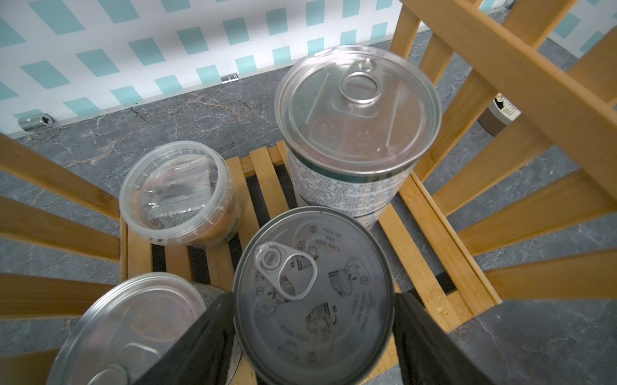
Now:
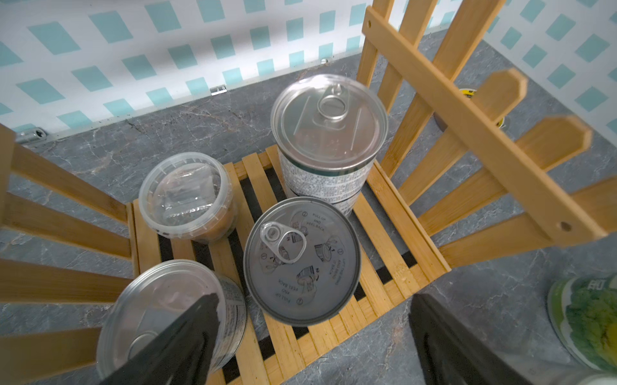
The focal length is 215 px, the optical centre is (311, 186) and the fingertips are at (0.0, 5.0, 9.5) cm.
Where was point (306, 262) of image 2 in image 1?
[318, 298]
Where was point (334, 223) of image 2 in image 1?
[354, 241]
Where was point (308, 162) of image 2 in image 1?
[325, 162]
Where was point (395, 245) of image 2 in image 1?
[427, 264]
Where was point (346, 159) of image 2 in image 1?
[379, 159]
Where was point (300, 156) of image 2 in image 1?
[313, 153]
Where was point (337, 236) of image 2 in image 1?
[358, 259]
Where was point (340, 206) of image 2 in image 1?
[364, 220]
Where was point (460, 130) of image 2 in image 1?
[543, 119]
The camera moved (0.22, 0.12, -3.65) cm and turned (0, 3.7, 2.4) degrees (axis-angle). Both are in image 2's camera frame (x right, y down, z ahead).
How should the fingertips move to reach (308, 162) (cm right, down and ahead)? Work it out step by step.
Match in image 1: (325, 162)
Lens distortion: small
With the camera's turn undone = (325, 162) rotated by (0, -3.7, -2.4) degrees = (310, 162)
Disparity in x = 310 − 308 = 2 px, too small to triangulate
Estimated depth ≈ 12.7 cm
Right of the camera = (x − centre x) × depth ÷ focal length = (308 − 311) × 12.7 ÷ 215 = -0.2 cm
Down from the camera = (y − centre y) × depth ÷ focal length = (162 − 186) × 12.7 ÷ 215 = -1.4 cm
From the fingertips = (right, down, depth) − fingertips = (-0.2, -1.4, 12.7) − (0.0, 5.0, 9.5) = (-0.2, -6.4, 3.2) cm
Between the fingers? no
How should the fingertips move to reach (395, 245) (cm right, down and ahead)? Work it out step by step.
Match in image 1: (427, 264)
Lens distortion: small
With the camera's turn undone = (427, 264) rotated by (0, -3.7, -2.4) degrees = (413, 257)
Disparity in x = 413 − 395 = 18 px
Pixels from centre = 413 − 311 = 102 px
Depth = (focal length × move right − pixels from centre × move ahead) ÷ disparity = (215 × 0.22 − 102 × (-3.65)) ÷ 18 = (47.3 − (-372.3)) ÷ 18 = 419.6 ÷ 18 = 23.3 cm
Right of the camera ≈ 9.0 cm
Down from the camera ≈ 6.0 cm
From the fingertips = (right, down, depth) − fingertips = (9.0, 6.0, 23.3) − (0.0, 5.0, 9.5) = (9.0, 1.0, 13.8) cm
Between the fingers? no
